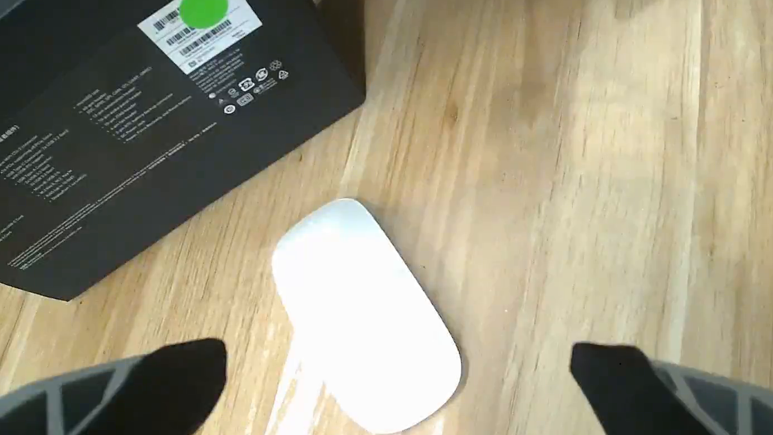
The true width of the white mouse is 63 mm.
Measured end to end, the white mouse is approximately 112 mm.
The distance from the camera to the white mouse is 244 mm.
